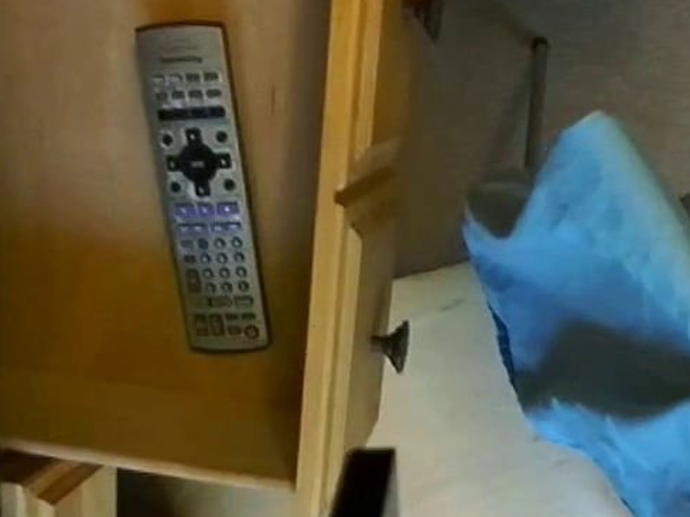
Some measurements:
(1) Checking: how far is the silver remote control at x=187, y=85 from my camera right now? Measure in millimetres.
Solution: 599
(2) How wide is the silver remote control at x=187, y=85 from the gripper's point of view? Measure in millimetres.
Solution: 54
